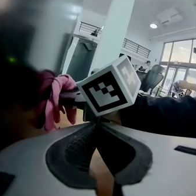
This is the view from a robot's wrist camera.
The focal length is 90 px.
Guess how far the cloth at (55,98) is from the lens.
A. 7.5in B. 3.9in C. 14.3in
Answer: A. 7.5in
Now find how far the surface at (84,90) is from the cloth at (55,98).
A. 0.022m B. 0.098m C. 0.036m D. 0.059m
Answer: B. 0.098m
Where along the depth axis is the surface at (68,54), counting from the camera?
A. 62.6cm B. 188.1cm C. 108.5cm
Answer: C. 108.5cm
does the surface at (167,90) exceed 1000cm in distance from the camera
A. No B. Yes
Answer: A. No
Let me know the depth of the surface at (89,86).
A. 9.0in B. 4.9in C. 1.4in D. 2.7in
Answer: B. 4.9in
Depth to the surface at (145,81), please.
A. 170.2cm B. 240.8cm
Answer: A. 170.2cm
